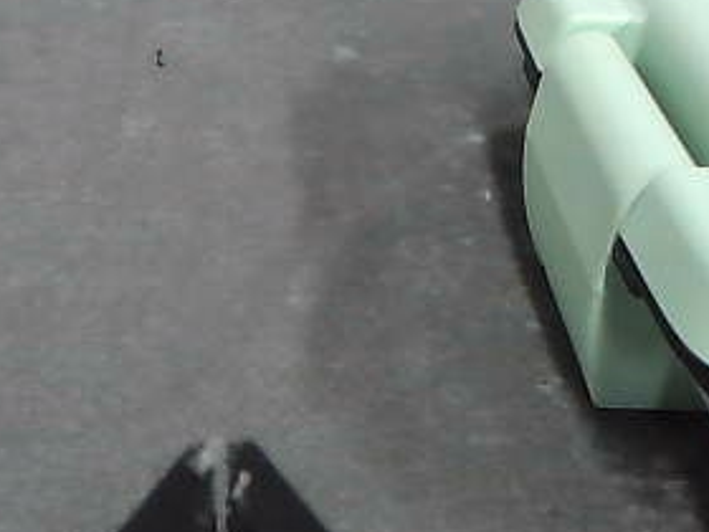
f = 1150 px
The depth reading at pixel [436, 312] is 13.4 inches.
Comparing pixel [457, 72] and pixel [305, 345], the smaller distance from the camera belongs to pixel [305, 345].
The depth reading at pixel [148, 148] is 15.6 inches.
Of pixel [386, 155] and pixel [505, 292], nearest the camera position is pixel [505, 292].
